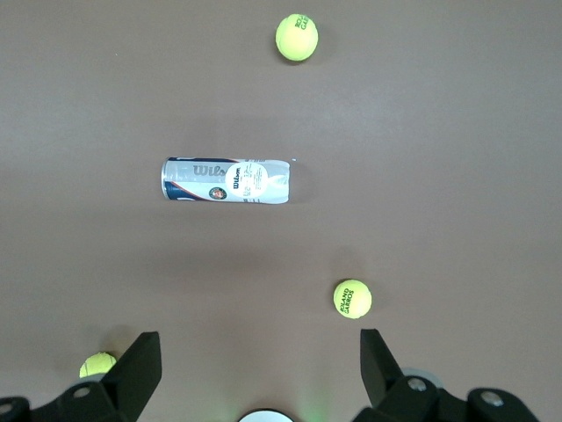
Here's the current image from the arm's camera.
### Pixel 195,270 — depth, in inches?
26.0

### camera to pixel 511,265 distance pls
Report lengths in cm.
63.9

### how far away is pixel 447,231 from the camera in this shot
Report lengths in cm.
63.2

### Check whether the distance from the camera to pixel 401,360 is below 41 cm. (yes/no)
no

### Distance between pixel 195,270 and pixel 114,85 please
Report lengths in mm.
369

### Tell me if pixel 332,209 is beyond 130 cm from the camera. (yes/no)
no

